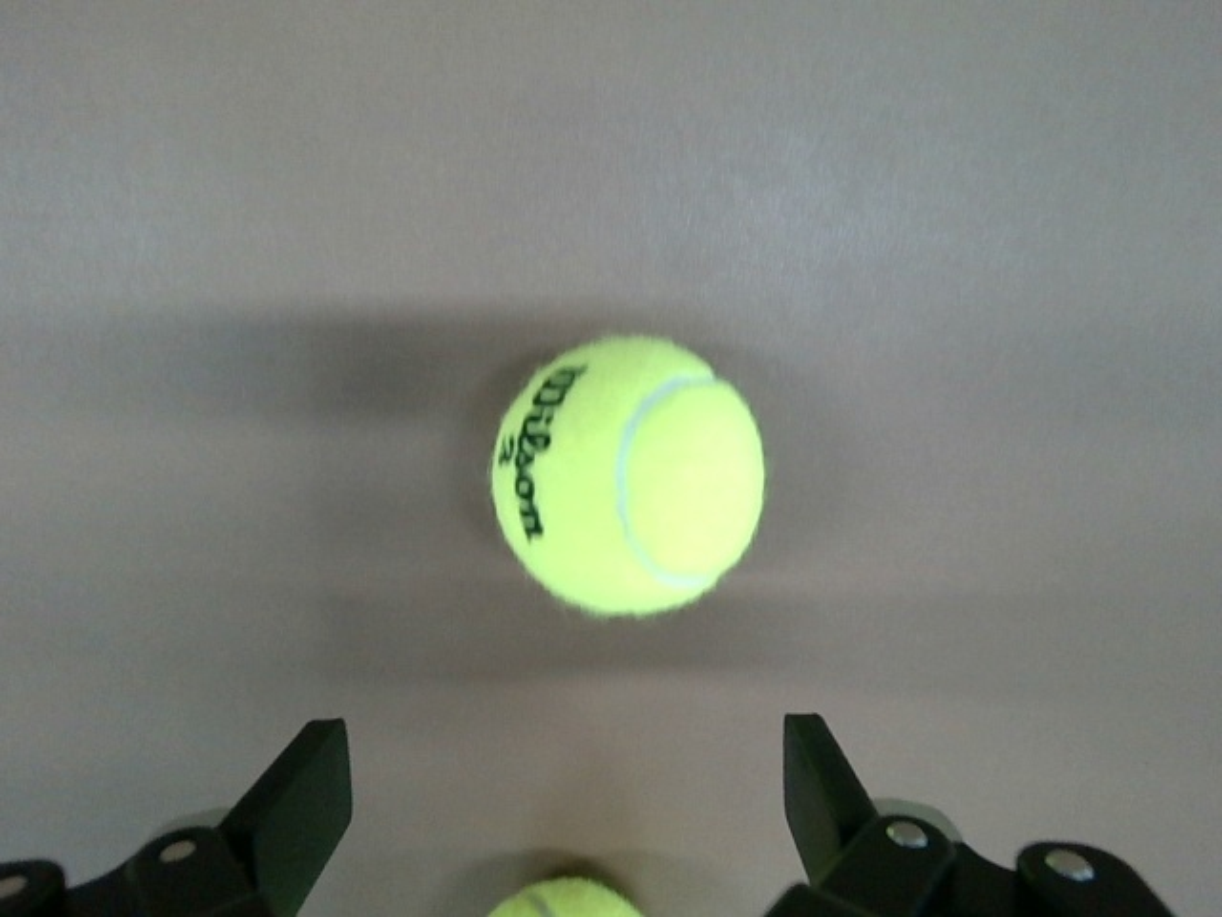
Prompt: Hey, how wide's the fuzzy yellow-green tennis ball near (631, 453)?
(A) 2.9 centimeters
(B) 6.1 centimeters
Response: B

Prompt: what depth is the fuzzy yellow-green tennis ball near (631, 453) at
(A) 15.4 centimeters
(B) 9.6 centimeters
(C) 24.7 centimeters
Response: A

